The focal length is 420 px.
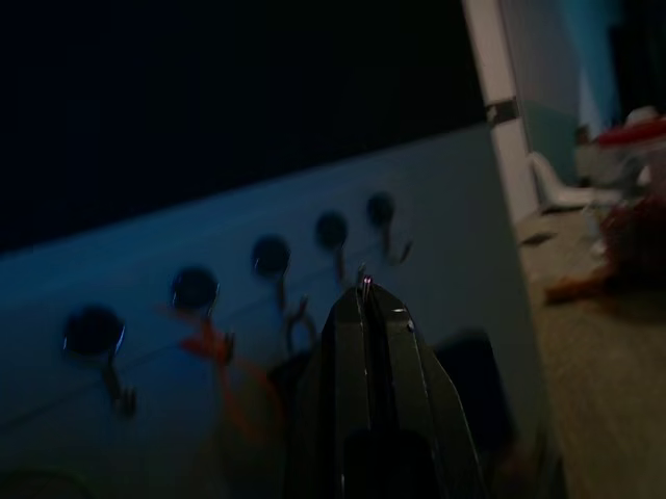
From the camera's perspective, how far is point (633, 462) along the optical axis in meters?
0.361

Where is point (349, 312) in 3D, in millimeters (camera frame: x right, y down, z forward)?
(4, 13, 93)

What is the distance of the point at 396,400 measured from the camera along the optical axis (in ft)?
0.230

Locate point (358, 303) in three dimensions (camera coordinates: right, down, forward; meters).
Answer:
(0.006, 0.012, 0.098)

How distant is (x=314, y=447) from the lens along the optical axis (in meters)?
0.067

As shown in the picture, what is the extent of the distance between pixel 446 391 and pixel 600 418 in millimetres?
454

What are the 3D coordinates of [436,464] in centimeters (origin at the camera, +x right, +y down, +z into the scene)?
(1.6, 3.2, 6.3)

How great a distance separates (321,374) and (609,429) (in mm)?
450

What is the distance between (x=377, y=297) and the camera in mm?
96

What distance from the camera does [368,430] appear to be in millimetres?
67

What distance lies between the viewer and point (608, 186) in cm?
68.8

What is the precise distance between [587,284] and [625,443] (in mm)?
381

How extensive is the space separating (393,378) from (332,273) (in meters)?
0.133

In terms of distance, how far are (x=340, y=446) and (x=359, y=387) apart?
1.1 cm

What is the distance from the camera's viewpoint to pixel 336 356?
0.079 meters

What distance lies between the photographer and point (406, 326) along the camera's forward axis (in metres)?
0.085

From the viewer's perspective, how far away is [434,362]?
0.260 ft
